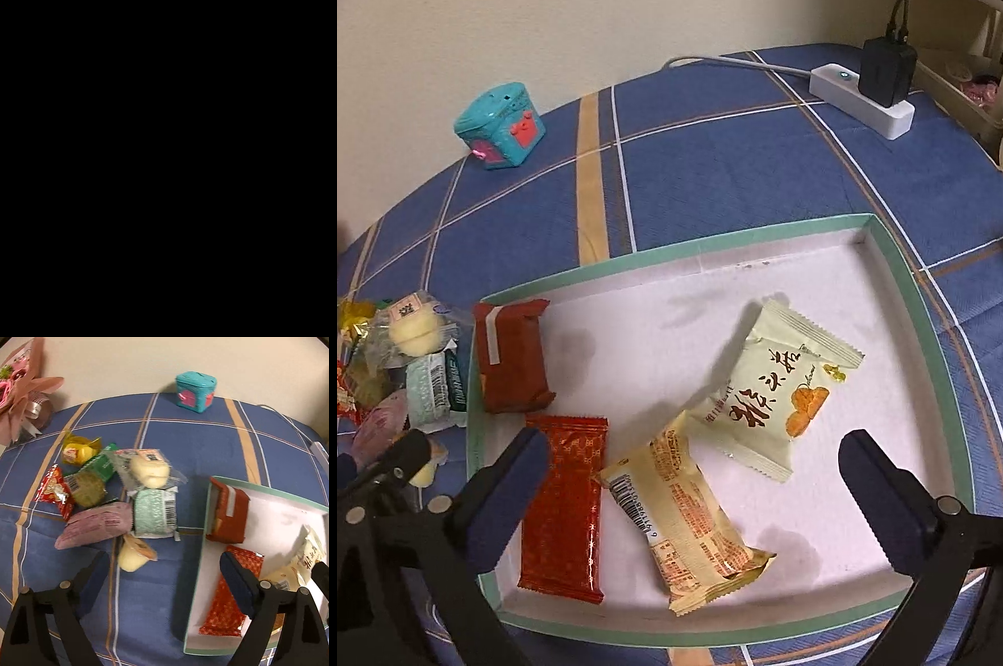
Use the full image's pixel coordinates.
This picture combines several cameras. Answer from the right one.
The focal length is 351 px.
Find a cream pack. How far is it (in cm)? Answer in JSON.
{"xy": [776, 388], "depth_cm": 17.6}
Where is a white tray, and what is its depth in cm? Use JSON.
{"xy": [902, 269], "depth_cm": 18.6}
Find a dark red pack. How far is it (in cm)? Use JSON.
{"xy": [511, 357], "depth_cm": 20.1}
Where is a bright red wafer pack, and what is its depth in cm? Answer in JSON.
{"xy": [566, 507], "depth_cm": 17.8}
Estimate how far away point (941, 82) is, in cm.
29.7
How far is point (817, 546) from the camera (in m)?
0.16
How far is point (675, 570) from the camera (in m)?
0.13
